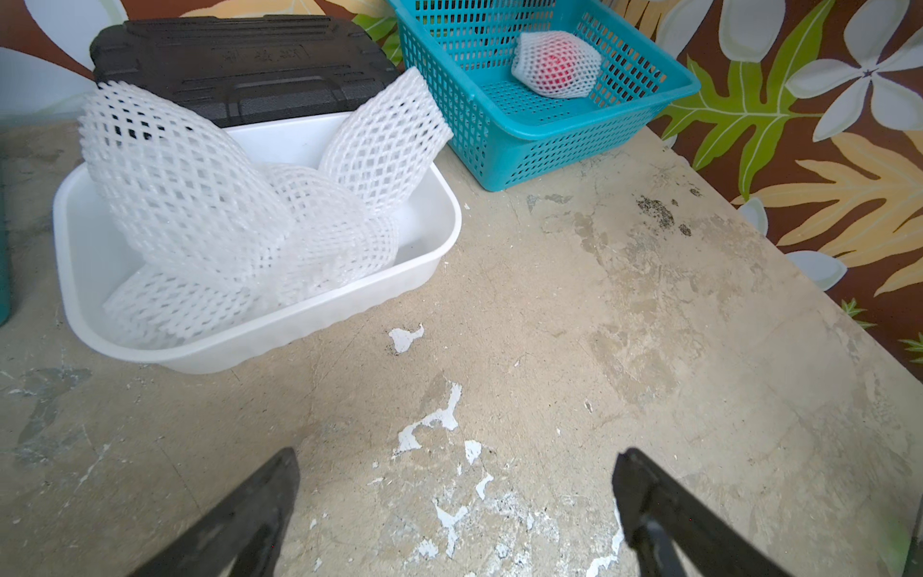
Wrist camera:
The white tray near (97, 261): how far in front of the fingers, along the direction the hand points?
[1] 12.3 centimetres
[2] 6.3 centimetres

[1]

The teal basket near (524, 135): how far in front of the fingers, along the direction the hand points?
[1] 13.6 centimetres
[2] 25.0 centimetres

[2]

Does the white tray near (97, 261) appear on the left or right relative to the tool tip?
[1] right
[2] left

[2]

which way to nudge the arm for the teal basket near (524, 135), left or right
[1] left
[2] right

[2]

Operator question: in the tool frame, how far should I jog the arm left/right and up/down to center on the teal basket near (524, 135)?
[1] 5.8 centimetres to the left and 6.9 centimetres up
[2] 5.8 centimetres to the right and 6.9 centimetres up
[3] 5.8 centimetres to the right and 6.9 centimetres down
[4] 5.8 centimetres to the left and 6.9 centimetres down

[2]

